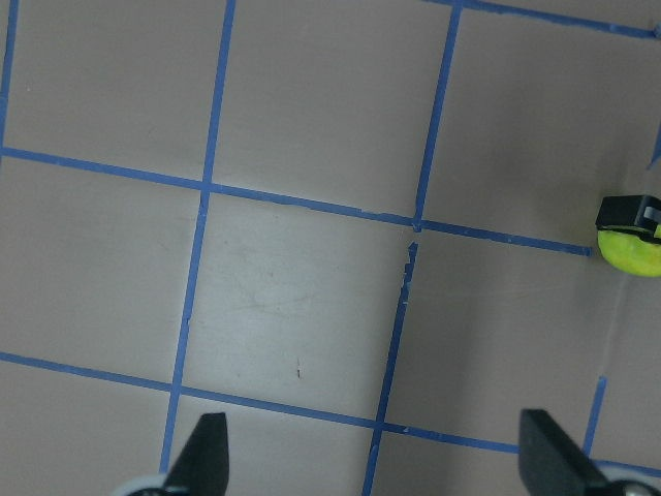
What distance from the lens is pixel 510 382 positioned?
0.55m

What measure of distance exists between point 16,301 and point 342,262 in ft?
1.25

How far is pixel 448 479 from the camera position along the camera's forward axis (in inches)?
22.10

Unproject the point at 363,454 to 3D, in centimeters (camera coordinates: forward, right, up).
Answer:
(56.1, 3.5, -23.9)

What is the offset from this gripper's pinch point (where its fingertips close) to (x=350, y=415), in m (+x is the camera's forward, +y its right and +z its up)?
(0.397, 0.008, -0.136)

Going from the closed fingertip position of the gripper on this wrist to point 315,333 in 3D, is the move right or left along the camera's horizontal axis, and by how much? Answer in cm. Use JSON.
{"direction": "left", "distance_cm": 3.3}

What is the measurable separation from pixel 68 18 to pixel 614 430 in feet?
2.52

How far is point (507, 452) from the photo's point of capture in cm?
55.6

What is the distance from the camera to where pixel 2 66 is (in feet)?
1.74

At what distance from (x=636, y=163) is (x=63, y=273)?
653mm

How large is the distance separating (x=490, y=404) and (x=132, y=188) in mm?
475

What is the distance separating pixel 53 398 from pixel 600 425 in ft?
2.10

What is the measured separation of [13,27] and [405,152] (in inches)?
17.88

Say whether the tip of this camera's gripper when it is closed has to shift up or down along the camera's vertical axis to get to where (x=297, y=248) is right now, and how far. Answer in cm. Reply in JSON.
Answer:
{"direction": "up", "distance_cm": 5.9}

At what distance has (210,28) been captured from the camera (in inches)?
20.48

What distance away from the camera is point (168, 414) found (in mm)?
564

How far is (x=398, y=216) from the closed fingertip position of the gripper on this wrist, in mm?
390

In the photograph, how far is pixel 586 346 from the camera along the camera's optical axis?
54.1 centimetres

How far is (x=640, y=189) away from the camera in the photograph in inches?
20.60

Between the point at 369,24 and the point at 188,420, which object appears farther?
the point at 188,420

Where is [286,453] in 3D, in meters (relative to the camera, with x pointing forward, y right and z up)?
(0.564, -0.055, -0.239)

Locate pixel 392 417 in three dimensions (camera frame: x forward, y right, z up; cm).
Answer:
(55.6, 6.9, -19.5)

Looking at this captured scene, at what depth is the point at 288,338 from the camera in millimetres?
551

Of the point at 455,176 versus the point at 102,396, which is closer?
the point at 455,176
